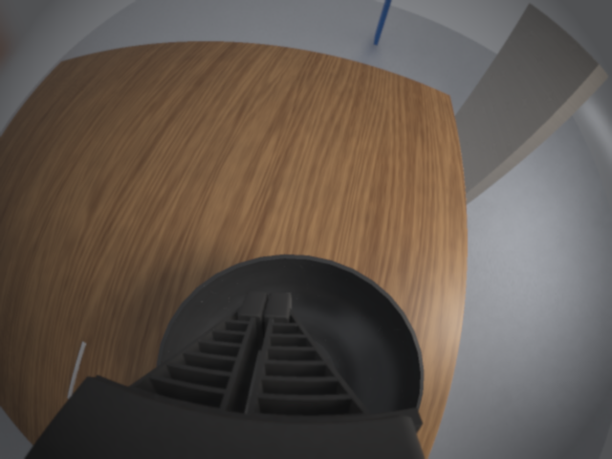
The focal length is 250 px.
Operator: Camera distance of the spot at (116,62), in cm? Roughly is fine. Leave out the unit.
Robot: 33
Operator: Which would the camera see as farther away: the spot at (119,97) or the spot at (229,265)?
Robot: spot at (119,97)
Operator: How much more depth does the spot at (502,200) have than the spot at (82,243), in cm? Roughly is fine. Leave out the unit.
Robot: 121
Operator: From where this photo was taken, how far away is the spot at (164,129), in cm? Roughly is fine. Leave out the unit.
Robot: 27
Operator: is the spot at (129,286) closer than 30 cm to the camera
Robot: yes
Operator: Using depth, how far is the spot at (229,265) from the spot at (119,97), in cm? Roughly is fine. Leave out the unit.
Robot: 35
